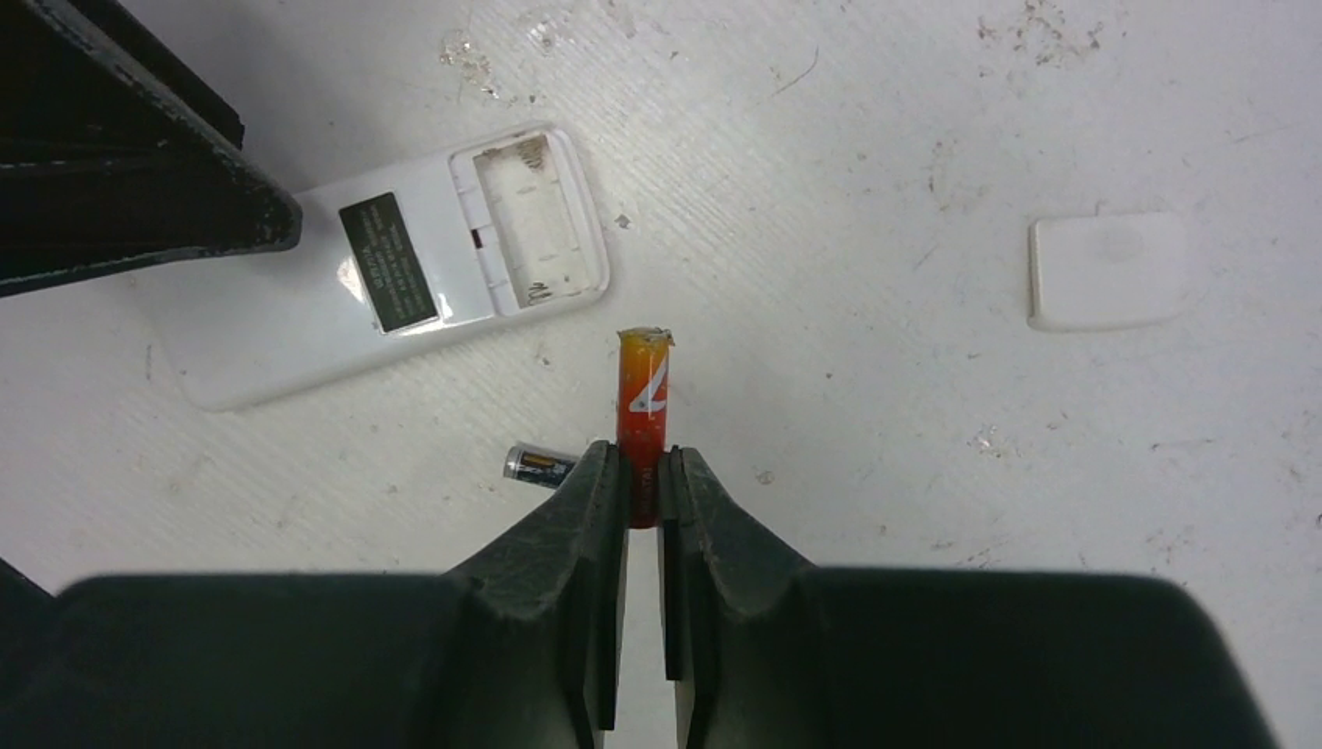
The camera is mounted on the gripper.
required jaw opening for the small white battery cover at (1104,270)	0.036 m
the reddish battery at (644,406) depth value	0.139 m
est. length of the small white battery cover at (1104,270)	0.051 m
